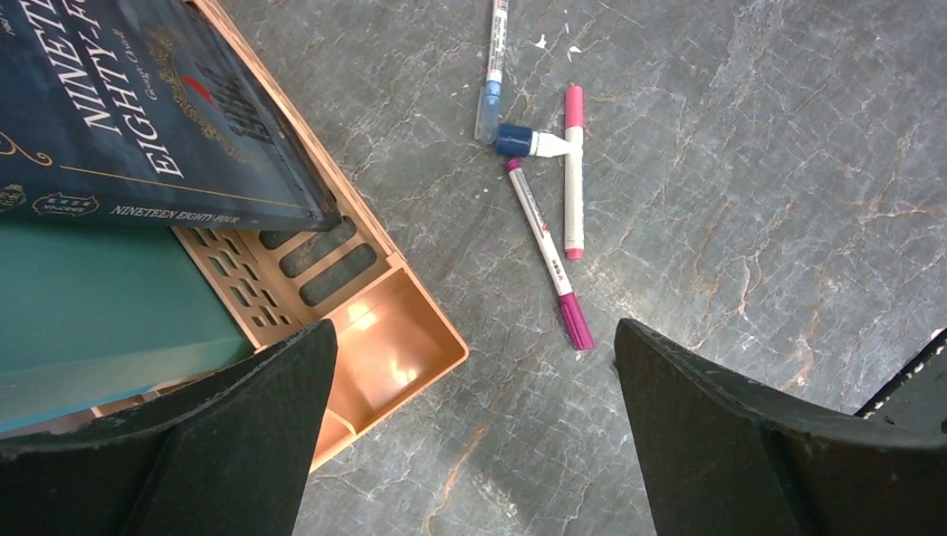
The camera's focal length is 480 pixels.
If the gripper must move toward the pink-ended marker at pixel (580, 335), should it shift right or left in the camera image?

right

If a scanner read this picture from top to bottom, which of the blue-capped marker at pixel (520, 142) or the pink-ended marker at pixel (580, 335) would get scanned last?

the pink-ended marker

